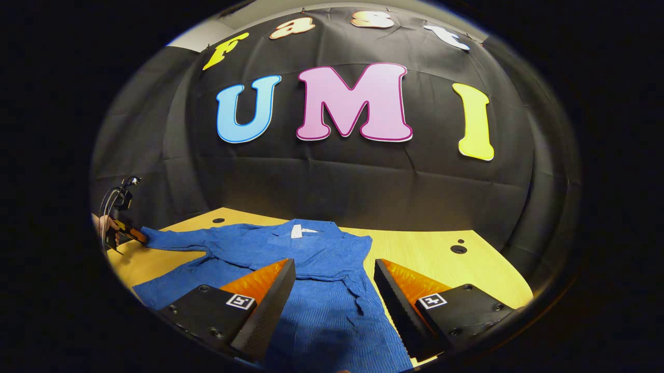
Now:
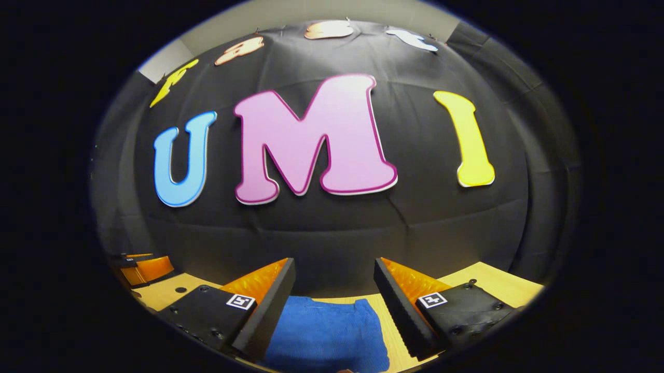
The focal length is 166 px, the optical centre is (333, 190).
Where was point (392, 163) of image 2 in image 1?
[410, 125]
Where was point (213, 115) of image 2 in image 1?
[278, 78]
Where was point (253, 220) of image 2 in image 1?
[306, 152]
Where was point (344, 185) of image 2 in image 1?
[375, 134]
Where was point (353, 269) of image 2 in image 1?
[371, 198]
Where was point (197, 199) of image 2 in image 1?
[260, 136]
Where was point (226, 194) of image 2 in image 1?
[286, 133]
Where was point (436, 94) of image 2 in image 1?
[454, 85]
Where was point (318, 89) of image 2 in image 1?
[364, 71]
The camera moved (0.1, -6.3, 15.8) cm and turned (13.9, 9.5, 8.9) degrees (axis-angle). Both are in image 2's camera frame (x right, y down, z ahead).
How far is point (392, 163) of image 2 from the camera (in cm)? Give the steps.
Match in image 1: (410, 125)
Lens distortion: too large to triangulate
Estimated depth ≈ 30.1 cm
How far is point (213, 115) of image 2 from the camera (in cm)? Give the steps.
Match in image 1: (278, 78)
Lens distortion: too large to triangulate
Estimated depth ≈ 32.2 cm
